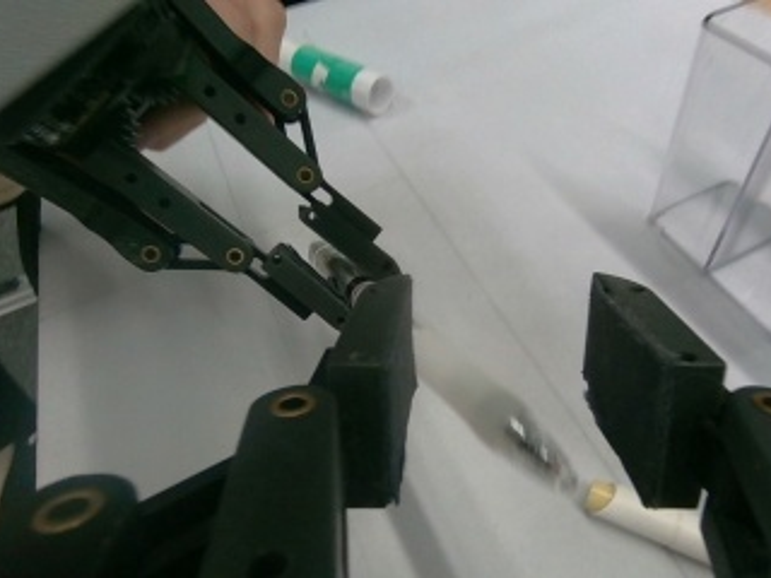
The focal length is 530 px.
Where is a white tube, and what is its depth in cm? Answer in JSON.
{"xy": [340, 78], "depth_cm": 33.2}
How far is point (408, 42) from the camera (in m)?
0.392
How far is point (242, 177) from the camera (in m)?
0.310
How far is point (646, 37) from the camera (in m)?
0.371
